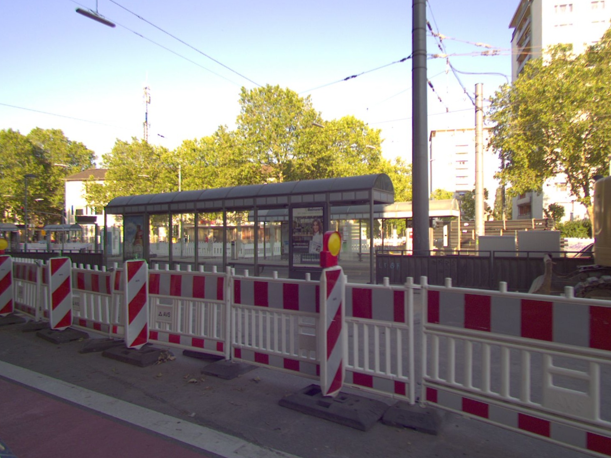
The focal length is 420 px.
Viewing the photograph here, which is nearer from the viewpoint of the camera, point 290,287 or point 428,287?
point 428,287

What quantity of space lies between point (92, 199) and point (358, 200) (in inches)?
2463

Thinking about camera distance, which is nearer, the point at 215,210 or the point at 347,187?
the point at 347,187

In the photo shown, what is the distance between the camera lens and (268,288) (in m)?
11.1

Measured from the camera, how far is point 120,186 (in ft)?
199

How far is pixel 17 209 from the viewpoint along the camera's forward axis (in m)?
77.9

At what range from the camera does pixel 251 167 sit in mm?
48266

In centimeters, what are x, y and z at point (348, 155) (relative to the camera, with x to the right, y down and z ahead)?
(530, -869, 5066)

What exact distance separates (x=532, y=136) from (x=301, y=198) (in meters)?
28.6

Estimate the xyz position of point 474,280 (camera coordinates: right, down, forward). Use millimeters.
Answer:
(3902, 1148, 9500)

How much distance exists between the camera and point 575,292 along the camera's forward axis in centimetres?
602

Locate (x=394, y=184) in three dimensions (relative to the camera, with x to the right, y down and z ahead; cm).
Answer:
(258, -126, 1208)

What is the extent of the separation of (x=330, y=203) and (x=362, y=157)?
142 feet

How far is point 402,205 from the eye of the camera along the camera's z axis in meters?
19.9

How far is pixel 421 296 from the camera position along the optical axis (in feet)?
29.7

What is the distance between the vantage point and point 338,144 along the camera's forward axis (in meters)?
53.6

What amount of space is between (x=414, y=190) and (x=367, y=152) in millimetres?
41951

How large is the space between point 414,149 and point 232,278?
6852 mm

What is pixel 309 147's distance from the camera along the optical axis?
45.3 meters

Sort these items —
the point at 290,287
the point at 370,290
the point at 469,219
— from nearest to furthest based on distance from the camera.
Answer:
the point at 370,290 → the point at 290,287 → the point at 469,219

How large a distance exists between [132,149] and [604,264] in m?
66.3

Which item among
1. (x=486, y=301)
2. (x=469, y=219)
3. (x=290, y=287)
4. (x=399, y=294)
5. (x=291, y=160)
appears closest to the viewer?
(x=486, y=301)

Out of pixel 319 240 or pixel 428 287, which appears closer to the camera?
pixel 428 287
